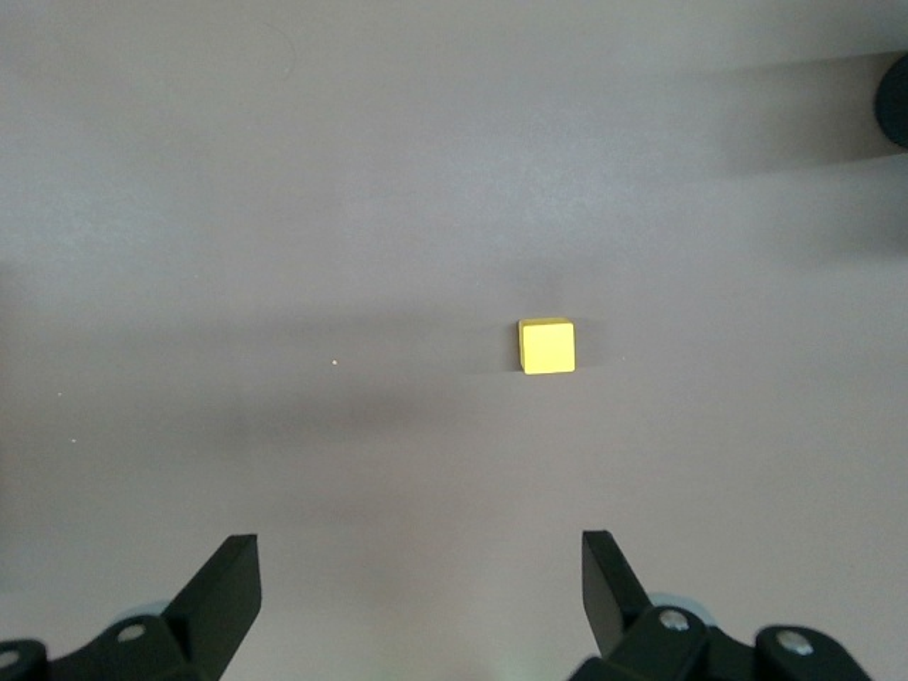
How far away along the pointing direction is the yellow block from the gripper fingertips (m)? -> About 0.383 m.
Find the gripper displacement, left-right and up-down in the camera view, that aligns it with the yellow block. (in m) -> 0.102 m right, then 0.018 m up.
